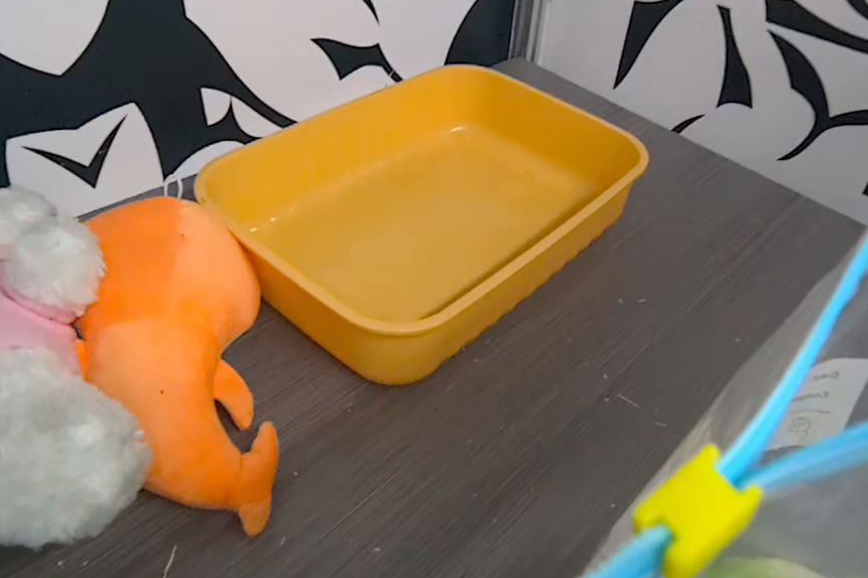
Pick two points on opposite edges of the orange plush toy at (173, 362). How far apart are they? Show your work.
Real size ≈ 18.1 cm
Edge pixels: (154, 198), (191, 505)
Apparent size = √((191 − 154)² + (505 − 198)²) = 309 px
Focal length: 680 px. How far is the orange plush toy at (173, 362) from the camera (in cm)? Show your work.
Depth = focal length × real size ÷ apparent size = 680 × 18.1 ÷ 309 = 39.8 cm
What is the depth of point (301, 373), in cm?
47.2
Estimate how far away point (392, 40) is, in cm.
78.0
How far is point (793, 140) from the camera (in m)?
0.772
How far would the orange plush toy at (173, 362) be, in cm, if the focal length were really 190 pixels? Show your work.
Depth = focal length × real size ÷ apparent size = 190 × 18.1 ÷ 309 = 11.1 cm
